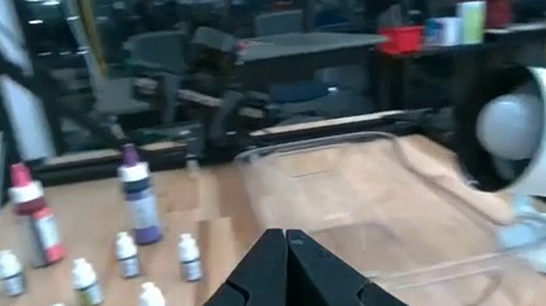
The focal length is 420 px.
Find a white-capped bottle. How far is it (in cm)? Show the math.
Position in the image: (127, 249)
Edges: (122, 232), (130, 276)
Apparent span = sqrt((130 - 122)^2 + (276 - 232)^2) = 45 px
Real span: about 4.9 cm
Distance from the camera = focal length * real span / apparent span = 420 * 4.9 / 45 = 45.7 cm
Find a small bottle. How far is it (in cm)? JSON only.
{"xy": [86, 284], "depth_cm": 39.4}
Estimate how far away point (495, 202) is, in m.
0.506
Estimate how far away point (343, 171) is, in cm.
65.7
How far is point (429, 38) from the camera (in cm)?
232.6
